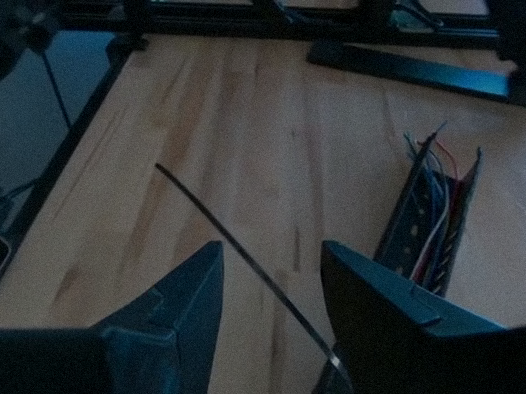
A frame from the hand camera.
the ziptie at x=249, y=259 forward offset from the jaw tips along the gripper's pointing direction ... 6.9 inches
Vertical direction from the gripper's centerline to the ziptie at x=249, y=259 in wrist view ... down
